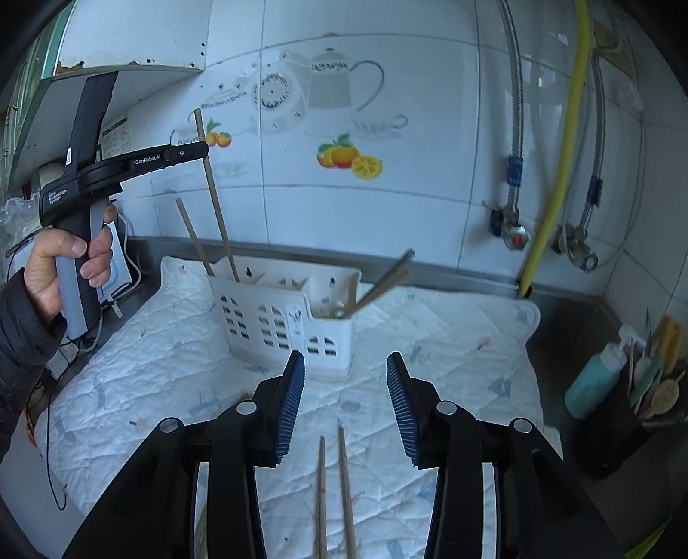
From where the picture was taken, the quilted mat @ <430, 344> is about 0.409 m away.
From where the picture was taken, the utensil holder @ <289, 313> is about 0.300 m away.
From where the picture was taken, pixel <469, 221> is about 0.354 m away.
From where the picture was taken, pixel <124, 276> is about 0.522 m away.
